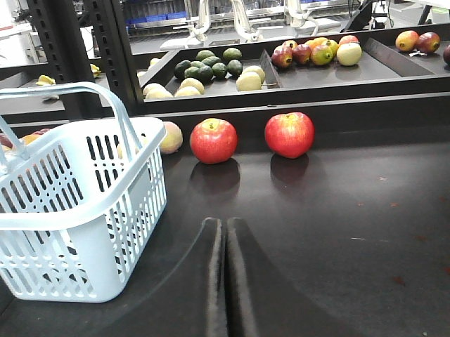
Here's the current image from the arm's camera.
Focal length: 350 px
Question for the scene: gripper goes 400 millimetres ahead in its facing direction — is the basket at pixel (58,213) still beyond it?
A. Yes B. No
B
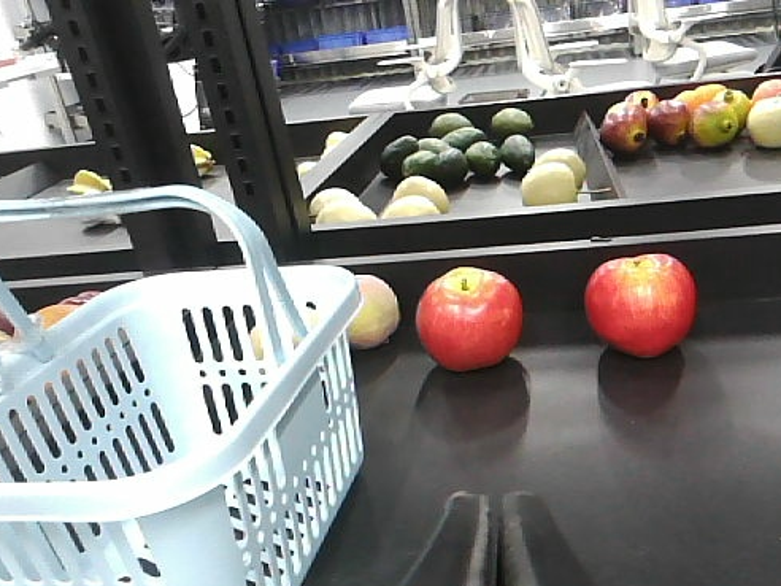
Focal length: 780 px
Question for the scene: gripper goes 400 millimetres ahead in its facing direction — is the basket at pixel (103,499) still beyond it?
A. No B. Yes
A
